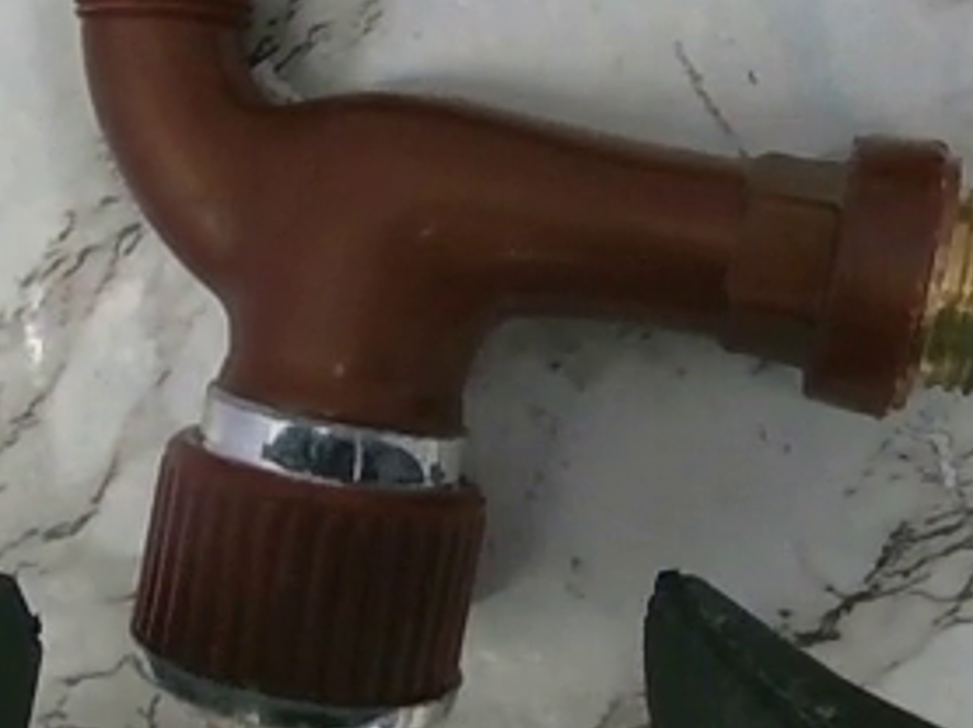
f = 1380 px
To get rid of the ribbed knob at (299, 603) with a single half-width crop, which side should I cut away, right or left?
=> Left
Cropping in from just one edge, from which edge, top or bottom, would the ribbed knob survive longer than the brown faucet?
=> Top
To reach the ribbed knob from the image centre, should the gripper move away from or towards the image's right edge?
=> Away from
